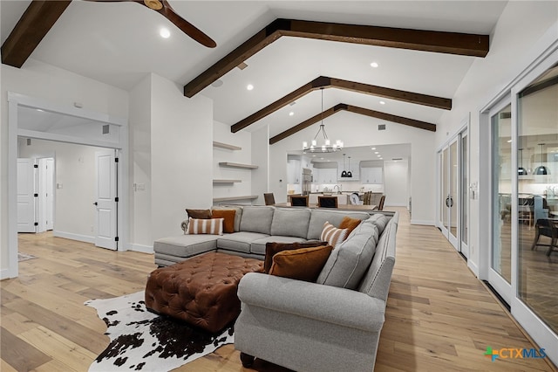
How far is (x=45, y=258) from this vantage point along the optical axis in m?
4.50

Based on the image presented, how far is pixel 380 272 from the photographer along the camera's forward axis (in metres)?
1.50

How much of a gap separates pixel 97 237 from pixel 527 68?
7011 millimetres

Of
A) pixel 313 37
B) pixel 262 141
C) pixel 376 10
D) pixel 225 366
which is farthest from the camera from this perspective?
pixel 262 141

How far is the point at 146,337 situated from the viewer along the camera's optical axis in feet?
7.07

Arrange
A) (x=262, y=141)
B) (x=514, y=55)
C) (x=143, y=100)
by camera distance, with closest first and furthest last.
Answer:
(x=514, y=55) < (x=143, y=100) < (x=262, y=141)

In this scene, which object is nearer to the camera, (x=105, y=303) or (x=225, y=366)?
(x=225, y=366)

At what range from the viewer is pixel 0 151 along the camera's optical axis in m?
3.49

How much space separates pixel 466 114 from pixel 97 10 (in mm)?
5435

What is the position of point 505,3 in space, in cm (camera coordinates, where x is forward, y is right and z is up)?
(271, 233, 187)

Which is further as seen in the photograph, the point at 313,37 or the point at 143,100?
the point at 143,100

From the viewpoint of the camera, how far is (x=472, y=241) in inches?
149

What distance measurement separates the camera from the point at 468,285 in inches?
129

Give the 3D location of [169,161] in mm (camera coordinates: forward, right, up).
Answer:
(5129, -2130, 484)

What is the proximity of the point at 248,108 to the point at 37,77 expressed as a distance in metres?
4.32

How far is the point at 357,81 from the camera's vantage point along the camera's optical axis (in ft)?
20.2

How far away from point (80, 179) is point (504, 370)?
7.66 meters

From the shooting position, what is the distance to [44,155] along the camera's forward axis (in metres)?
6.75

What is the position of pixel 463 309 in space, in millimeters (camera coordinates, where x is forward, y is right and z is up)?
(2670, 1868, -1250)

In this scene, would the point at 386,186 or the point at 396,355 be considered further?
the point at 386,186

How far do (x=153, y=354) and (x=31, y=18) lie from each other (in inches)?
156

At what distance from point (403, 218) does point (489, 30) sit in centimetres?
709

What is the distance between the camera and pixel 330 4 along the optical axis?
341 centimetres
